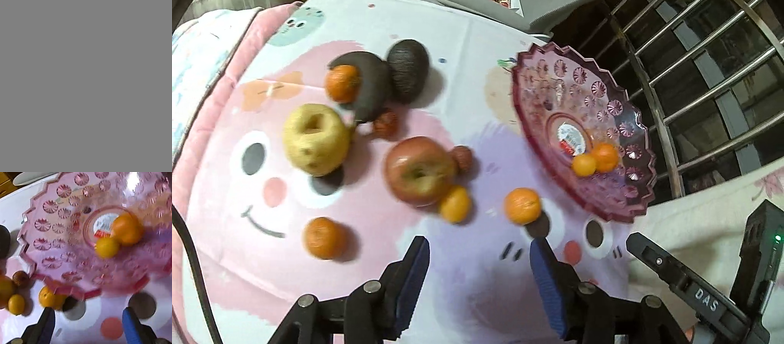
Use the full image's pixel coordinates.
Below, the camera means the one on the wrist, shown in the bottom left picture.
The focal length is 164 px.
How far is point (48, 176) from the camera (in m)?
0.420
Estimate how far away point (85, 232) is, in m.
0.287
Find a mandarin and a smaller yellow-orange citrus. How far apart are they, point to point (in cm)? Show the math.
Mandarin: at (126, 229), depth ≈ 20.9 cm
Smaller yellow-orange citrus: at (107, 247), depth ≈ 22.2 cm
Difference in the image plane ≈ 3.4 cm
Depth difference = 22.2 - 20.9 = 1.3 cm
Straight-line distance = √(difference in the image plane² + depth difference²) = √(3.4² + 1.3²) = 3.6 cm
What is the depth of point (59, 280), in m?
0.192
